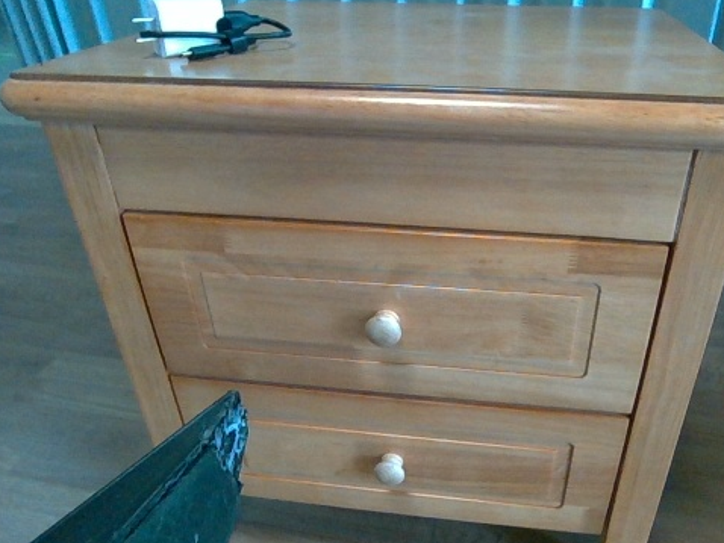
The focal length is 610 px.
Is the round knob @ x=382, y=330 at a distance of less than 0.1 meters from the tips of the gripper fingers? No
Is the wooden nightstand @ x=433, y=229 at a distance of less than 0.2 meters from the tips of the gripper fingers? No
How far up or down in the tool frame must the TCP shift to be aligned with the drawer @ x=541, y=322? Down 0.171 meters
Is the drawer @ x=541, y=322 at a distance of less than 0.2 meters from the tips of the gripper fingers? No
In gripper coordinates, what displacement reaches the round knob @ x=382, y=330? Left 0.044 meters / down 0.176 meters / forward 0.266 meters
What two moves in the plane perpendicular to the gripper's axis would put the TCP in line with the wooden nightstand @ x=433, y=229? Left 0.008 meters / down 0.103 meters
